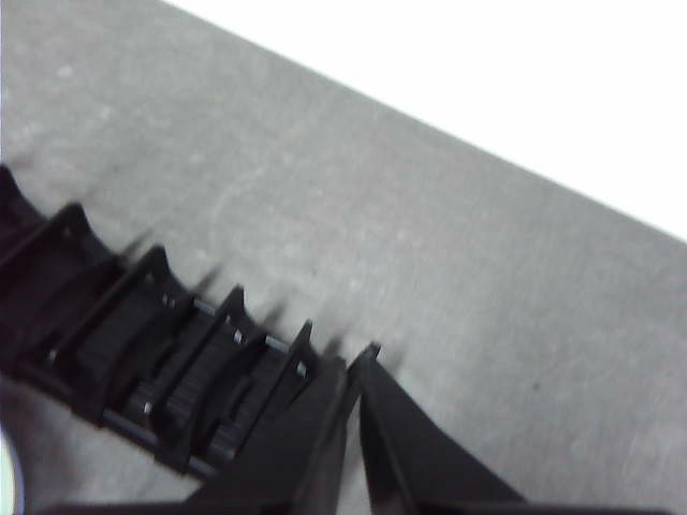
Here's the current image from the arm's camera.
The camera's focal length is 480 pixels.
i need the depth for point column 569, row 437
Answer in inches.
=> 16.1 inches.
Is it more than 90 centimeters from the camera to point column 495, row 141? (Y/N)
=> N.
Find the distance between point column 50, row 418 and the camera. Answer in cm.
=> 34.0 centimeters.
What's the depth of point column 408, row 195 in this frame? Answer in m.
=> 0.547 meters.
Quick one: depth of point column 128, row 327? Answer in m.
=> 0.377 meters.
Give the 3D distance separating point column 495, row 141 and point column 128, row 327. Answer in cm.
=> 46.8 centimeters.
